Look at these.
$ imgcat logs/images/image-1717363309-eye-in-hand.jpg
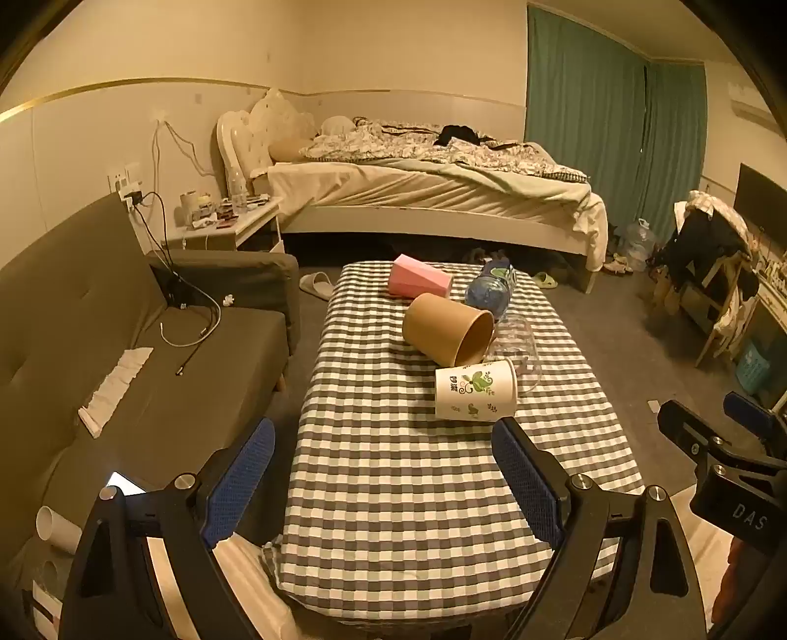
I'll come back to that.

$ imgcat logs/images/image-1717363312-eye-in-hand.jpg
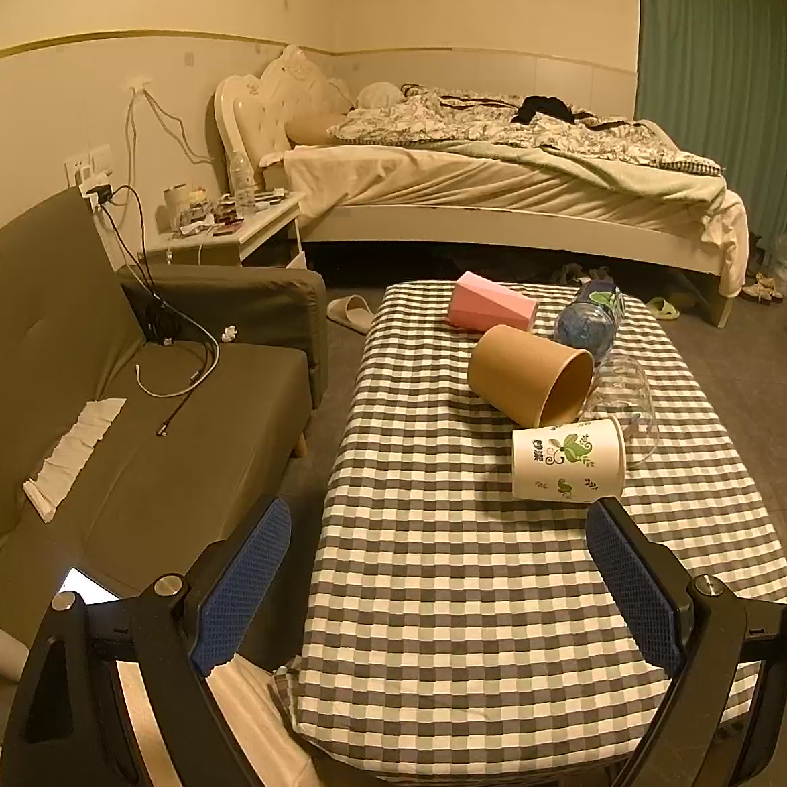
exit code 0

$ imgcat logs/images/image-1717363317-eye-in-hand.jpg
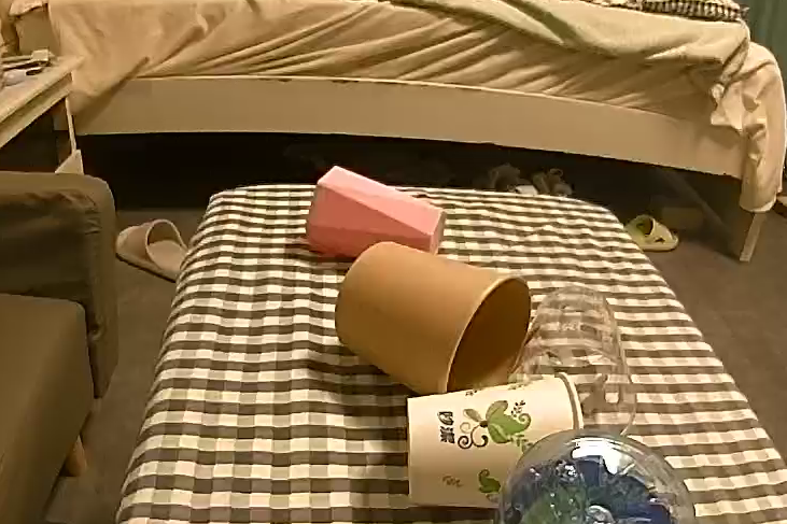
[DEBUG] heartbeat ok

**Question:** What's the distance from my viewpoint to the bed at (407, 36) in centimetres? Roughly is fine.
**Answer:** 135 cm.

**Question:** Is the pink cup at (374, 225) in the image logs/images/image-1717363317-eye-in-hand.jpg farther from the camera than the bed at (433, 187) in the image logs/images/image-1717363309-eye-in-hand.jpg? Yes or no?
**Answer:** No.

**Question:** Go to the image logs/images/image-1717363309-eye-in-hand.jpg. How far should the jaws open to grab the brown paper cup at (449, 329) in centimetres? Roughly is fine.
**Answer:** 8 cm.

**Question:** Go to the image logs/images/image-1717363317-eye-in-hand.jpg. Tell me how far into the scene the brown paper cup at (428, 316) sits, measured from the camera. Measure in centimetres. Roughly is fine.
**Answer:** 34 cm.

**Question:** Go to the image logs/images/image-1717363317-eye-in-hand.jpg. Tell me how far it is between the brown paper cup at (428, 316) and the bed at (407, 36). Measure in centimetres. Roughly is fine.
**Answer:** 122 cm.

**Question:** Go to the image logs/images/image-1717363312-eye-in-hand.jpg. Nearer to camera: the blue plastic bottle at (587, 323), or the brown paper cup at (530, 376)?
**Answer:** The brown paper cup.

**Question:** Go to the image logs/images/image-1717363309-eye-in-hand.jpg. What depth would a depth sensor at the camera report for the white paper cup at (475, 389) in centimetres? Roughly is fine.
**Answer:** 28 cm.

